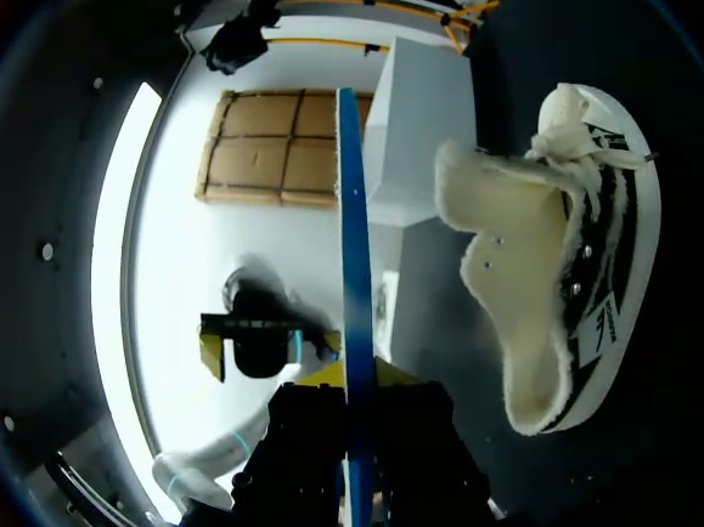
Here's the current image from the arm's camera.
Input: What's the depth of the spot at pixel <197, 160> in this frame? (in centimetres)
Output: 145.9 cm.
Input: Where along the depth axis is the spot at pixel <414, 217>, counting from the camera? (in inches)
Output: 21.0 in.
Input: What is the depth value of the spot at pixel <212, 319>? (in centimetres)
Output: 23.2 cm.
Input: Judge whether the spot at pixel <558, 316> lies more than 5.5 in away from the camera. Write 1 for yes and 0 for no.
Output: 0
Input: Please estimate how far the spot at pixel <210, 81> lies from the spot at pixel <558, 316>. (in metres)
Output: 2.354 m.
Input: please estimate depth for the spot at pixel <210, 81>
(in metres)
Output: 1.443 m.
